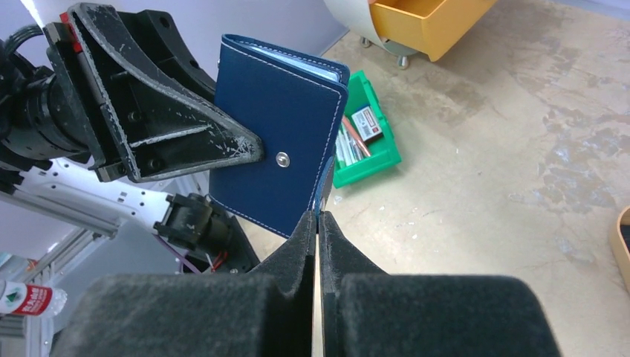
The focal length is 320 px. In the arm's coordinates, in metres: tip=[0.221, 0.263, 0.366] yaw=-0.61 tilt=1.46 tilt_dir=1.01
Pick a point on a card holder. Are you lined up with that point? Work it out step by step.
Card holder: at (281, 94)
Spot straight below the gripper: (434, 323)
Error right in the image ≈ -0.008 m
Error up in the image ≈ 0.059 m
Image right, in the arm's axes = (cos(yaw), sin(yaw)) = (cos(-0.61), sin(-0.61)) = (0.820, -0.573)
Image up, in the arm's axes = (-sin(yaw), cos(yaw)) = (0.573, 0.820)
Move = error right × image right + error up × image up = -0.008 × (0.820, -0.573) + 0.059 × (0.573, 0.820) = (0.027, 0.053) m
New position = tip + move = (0.221, 0.263) + (0.027, 0.053) = (0.248, 0.316) m
Distance to move = √(0.027² + 0.053²) = 0.059 m
Lined up (within 0.02 m)? 0.059 ≥ 0.02, so no
